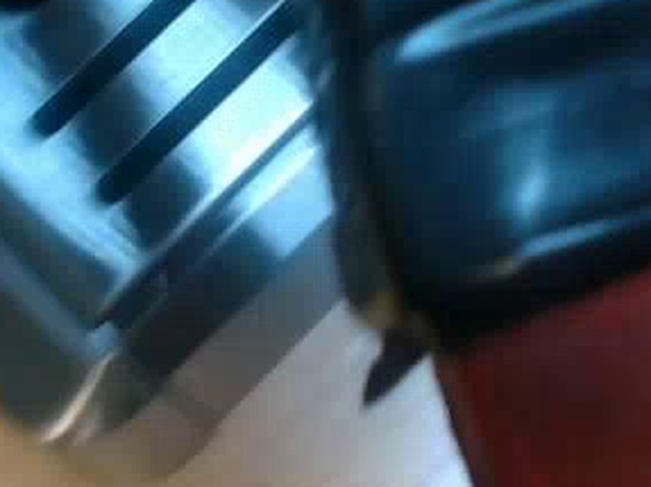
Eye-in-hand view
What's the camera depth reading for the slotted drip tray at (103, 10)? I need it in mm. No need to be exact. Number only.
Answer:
234
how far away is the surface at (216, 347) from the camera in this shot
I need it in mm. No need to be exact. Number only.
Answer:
245
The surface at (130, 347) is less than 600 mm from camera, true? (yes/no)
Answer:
Yes
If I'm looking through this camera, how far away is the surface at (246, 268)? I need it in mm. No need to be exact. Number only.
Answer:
240
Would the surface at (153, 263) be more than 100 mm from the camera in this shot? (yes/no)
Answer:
Yes
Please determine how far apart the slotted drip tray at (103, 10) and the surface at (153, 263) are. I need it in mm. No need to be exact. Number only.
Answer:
44
